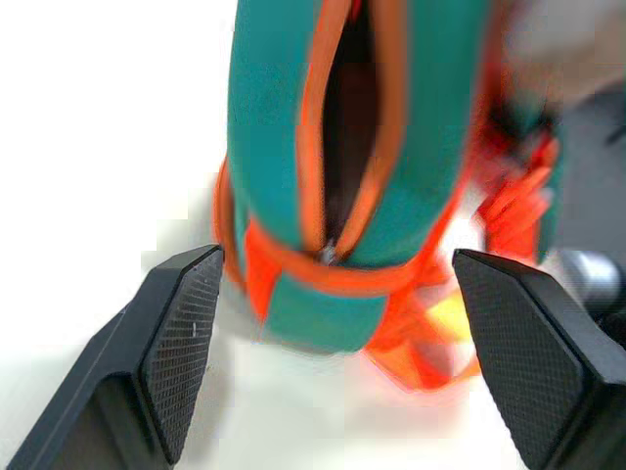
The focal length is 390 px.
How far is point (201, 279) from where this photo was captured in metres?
0.09

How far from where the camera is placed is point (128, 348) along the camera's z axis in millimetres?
60

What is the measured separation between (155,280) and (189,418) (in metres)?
0.03

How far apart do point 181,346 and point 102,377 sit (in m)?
0.02

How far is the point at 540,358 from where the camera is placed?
0.07 m

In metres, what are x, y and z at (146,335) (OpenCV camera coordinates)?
(-0.027, 0.016, 0.062)

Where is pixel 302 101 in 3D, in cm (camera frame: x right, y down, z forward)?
(-0.2, -3.0, 8.7)

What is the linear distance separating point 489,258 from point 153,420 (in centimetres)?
7.7

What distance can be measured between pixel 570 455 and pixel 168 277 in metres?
0.08

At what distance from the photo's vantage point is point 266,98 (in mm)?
87

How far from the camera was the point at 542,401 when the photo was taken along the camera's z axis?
0.218 feet

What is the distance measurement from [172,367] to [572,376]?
6.6cm

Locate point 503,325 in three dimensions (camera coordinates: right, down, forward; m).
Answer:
(0.039, 0.018, 0.079)

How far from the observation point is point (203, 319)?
0.09 metres

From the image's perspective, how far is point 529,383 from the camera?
0.07 metres

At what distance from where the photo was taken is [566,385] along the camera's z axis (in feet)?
0.20

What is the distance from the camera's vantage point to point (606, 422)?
5.7cm
